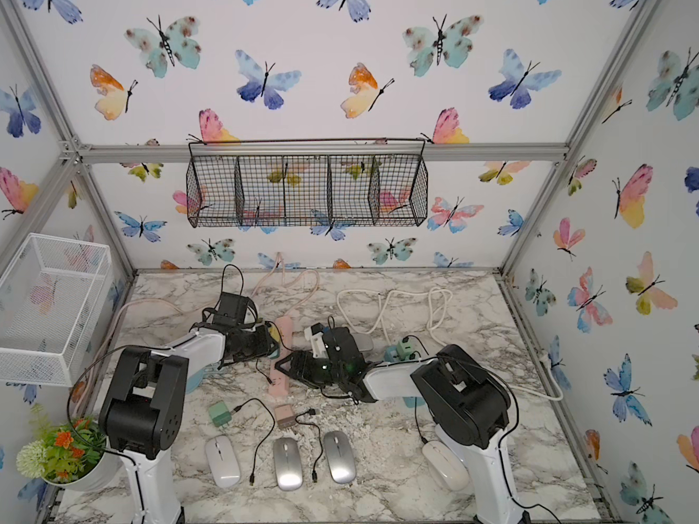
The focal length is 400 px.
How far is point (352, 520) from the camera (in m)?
0.796
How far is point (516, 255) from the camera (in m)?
1.195
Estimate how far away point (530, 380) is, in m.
0.997
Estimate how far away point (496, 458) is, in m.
0.588
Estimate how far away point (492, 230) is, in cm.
117.0
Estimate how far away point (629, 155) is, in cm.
93.6
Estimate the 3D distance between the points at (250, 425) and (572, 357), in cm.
83.7
